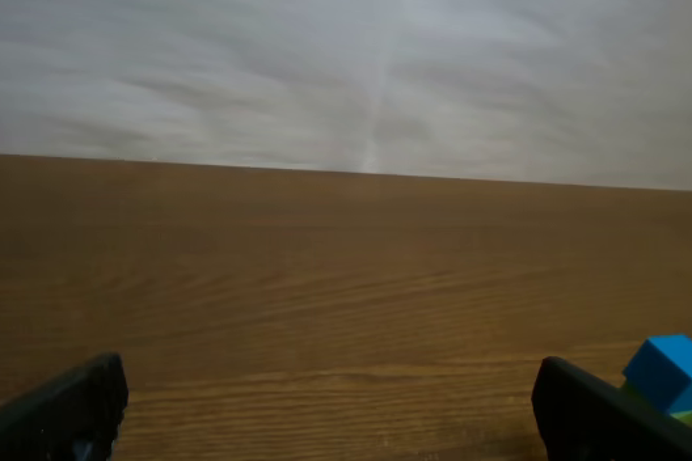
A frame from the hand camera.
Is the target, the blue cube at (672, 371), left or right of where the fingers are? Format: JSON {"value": "right"}
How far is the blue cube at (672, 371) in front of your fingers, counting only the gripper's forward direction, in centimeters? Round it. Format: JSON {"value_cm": 11}
